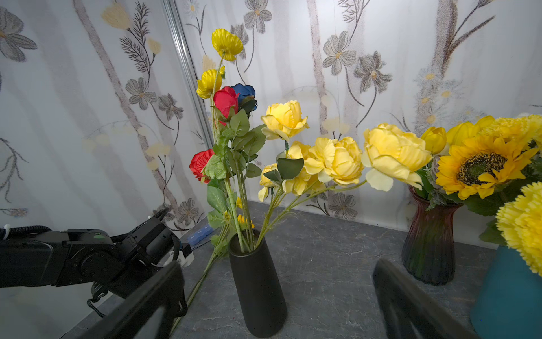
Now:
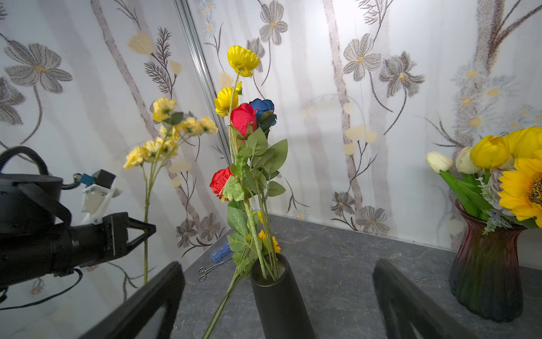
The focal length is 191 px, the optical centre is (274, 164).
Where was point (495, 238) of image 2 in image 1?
[437, 216]
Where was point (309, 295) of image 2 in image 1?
[283, 271]
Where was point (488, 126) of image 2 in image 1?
[440, 123]
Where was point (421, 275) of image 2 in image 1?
[380, 252]
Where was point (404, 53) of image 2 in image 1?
[376, 53]
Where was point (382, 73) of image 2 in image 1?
[357, 70]
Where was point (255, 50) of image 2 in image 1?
[239, 36]
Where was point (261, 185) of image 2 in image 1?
[240, 166]
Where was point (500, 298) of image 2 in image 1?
[437, 265]
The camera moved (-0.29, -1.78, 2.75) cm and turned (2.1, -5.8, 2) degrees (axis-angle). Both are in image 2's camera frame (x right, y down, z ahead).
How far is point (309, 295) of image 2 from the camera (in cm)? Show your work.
In image 1: (283, 271)
Lens distortion: small, but non-square pixels can throw off triangulation
Depth ≈ 51.5 cm
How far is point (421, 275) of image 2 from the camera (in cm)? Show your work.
In image 1: (380, 252)
Lens distortion: small, but non-square pixels can throw off triangulation
Depth ≈ 49.4 cm
